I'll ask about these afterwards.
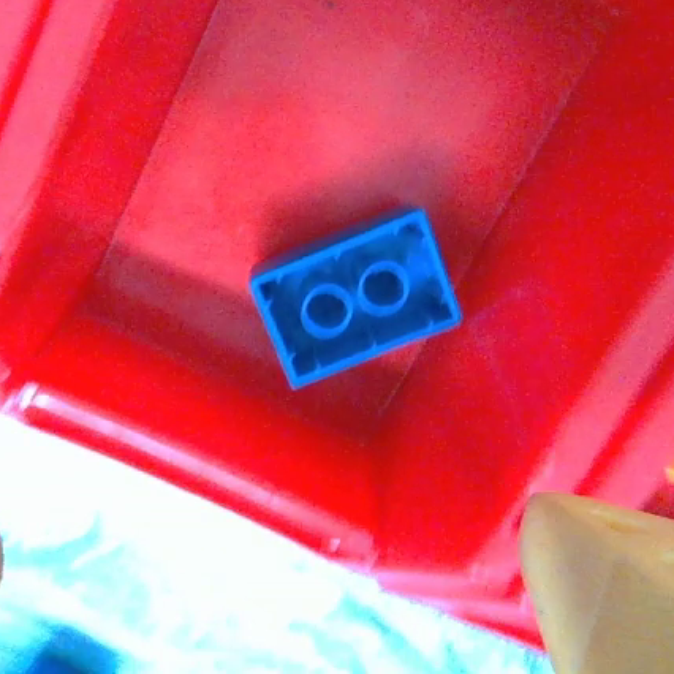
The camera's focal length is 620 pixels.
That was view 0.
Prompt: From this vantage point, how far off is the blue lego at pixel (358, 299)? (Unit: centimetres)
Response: 16.6 centimetres

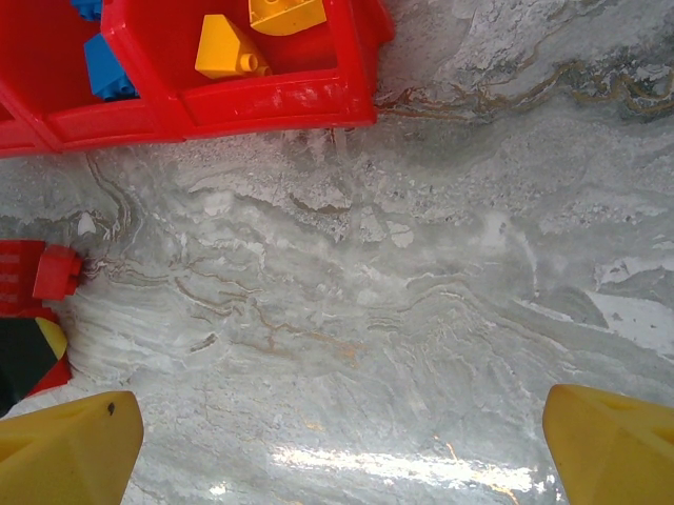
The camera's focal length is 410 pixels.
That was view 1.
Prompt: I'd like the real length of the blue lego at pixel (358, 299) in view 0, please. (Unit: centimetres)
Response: 4.9 centimetres

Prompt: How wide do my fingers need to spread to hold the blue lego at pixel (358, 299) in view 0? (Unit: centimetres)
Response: 3.2 centimetres

